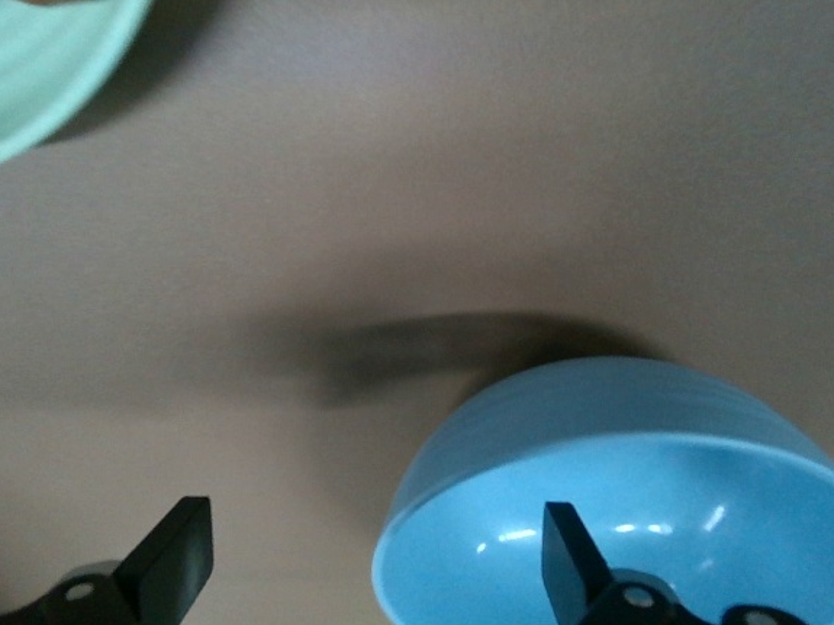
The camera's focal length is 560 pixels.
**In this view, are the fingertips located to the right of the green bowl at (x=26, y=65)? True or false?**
True

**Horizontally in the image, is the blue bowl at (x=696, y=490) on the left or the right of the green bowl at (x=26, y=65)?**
right

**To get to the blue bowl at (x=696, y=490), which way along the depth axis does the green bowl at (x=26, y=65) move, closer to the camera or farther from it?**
farther

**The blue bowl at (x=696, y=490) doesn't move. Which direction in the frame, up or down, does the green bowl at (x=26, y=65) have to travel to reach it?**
down

